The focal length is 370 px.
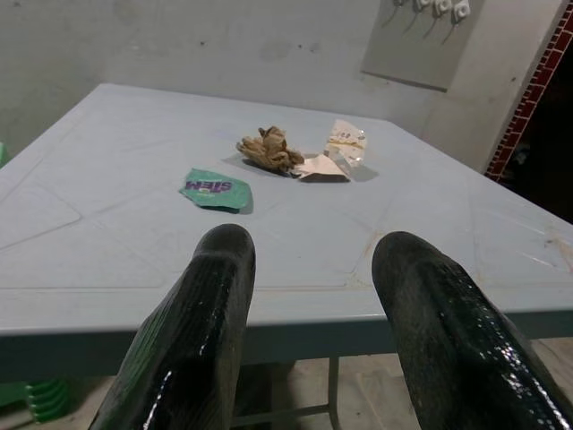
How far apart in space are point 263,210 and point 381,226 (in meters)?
0.138

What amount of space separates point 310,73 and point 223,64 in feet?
0.737

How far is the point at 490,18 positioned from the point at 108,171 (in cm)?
108.2

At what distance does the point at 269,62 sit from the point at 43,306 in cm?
83.4

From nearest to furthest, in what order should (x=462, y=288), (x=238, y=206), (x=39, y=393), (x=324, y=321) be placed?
(x=462, y=288) < (x=324, y=321) < (x=238, y=206) < (x=39, y=393)

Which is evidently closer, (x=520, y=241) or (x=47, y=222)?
(x=47, y=222)

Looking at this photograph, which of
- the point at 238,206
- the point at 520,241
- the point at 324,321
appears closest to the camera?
the point at 324,321

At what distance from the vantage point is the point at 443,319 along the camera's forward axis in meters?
0.066

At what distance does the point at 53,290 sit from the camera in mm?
239

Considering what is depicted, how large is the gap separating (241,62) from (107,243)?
2.425 feet

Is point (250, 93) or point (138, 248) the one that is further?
point (250, 93)

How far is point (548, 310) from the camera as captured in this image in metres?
0.339

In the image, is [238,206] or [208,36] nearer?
[238,206]

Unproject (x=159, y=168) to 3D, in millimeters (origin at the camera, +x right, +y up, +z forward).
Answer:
(-161, 55, 450)

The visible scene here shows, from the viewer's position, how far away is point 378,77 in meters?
1.002

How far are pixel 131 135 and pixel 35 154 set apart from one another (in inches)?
5.55

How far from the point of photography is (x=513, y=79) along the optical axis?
3.683ft

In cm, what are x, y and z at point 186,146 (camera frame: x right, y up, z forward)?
(-15.3, 10.0, 54.1)

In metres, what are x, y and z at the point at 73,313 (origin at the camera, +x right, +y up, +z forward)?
(-0.135, -0.062, 0.226)

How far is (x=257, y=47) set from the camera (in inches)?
35.67

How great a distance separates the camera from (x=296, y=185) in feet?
1.572

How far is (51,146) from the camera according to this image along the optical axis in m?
0.462

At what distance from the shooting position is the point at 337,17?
0.913 m
